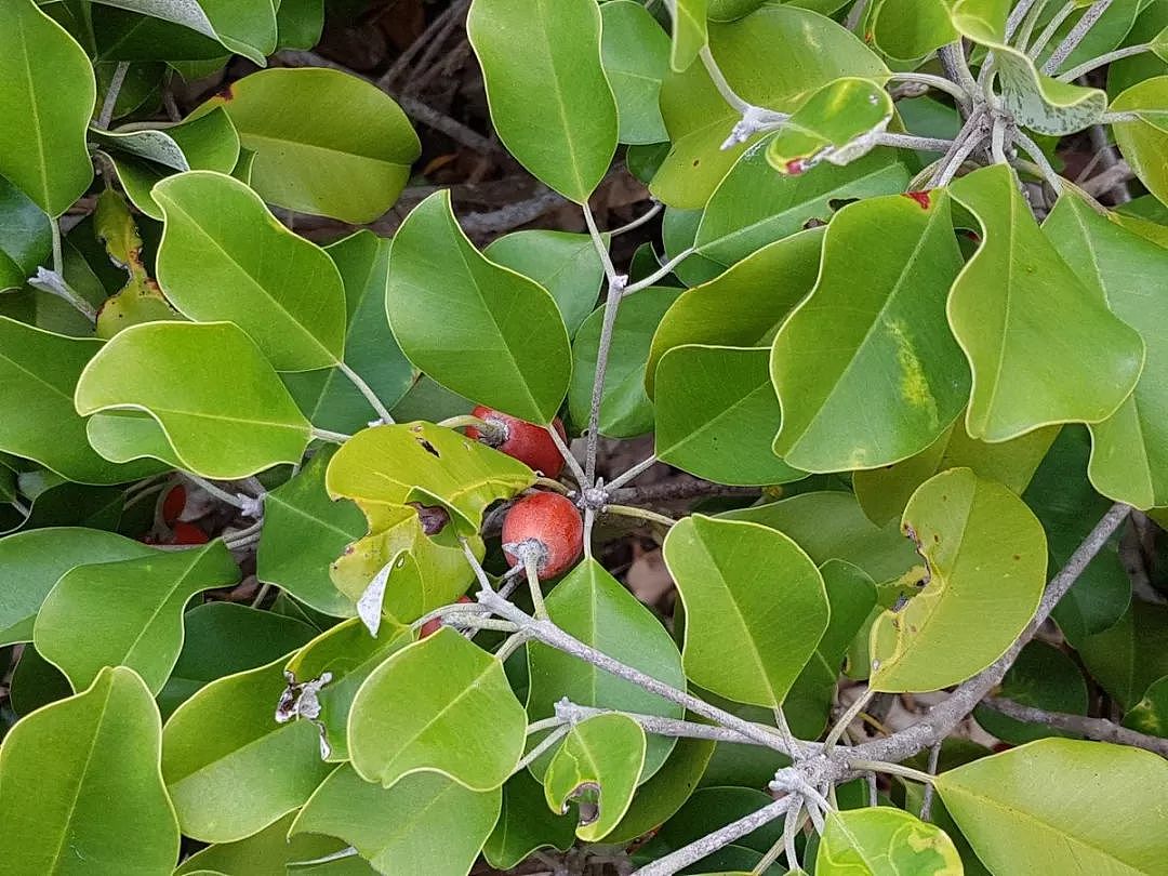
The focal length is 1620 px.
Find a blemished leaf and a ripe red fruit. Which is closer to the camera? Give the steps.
Blemished leaf: at (872, 340), depth ≈ 28.2 cm
Ripe red fruit: at (520, 439), depth ≈ 34.4 cm
Depths: 28.2 < 34.4
Answer: blemished leaf
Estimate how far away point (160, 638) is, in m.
0.311
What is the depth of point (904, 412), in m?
0.281
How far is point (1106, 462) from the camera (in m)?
0.287
